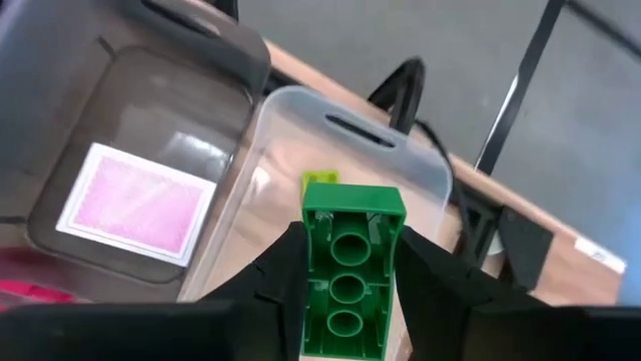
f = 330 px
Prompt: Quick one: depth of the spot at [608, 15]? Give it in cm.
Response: 158.8

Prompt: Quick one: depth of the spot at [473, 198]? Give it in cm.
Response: 29.8

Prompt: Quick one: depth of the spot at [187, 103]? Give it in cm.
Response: 27.2

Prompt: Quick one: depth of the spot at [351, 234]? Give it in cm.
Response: 9.9

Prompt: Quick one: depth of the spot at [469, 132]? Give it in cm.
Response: 134.5

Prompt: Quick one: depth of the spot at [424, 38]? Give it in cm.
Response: 134.4

